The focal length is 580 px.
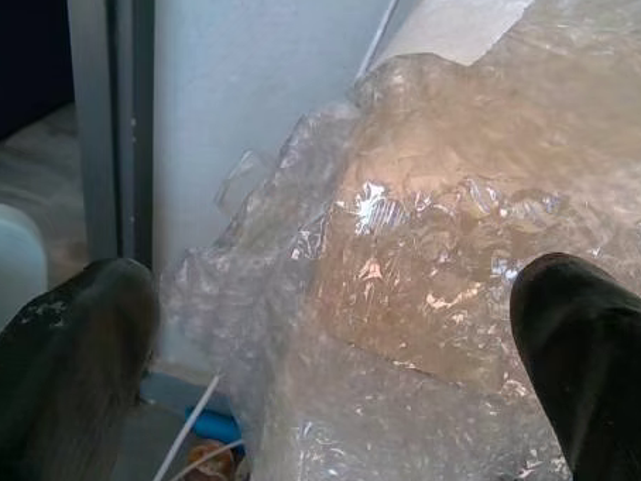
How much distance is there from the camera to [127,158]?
752 millimetres

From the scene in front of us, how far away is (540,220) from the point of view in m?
0.128

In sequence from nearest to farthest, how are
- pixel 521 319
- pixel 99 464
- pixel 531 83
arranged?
pixel 99 464, pixel 521 319, pixel 531 83

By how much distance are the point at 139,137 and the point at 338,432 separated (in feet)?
2.182

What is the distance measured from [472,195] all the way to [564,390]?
56 mm

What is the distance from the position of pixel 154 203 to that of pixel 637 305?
792 mm

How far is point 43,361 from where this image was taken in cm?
6.4

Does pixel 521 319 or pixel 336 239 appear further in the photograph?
pixel 336 239

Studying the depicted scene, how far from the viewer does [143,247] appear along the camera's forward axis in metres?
0.834

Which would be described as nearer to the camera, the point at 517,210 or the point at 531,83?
the point at 517,210

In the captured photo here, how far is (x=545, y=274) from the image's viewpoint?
9.7 centimetres

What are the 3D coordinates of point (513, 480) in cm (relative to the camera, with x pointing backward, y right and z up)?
(-13.9, 4.7, -5.9)

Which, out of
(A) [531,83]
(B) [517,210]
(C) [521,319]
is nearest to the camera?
(C) [521,319]

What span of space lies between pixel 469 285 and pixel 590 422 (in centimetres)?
5.7

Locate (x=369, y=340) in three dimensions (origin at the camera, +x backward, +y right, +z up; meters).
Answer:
(-0.149, 0.013, -0.026)

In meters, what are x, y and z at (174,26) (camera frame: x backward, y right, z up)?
(-0.689, -0.176, 0.258)

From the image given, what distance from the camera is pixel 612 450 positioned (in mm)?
74

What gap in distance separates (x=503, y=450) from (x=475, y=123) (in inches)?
3.20

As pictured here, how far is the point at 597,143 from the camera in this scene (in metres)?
0.138

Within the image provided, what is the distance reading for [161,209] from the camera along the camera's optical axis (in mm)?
820

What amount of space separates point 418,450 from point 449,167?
2.93 inches

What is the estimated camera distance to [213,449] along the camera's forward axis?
88.6 centimetres
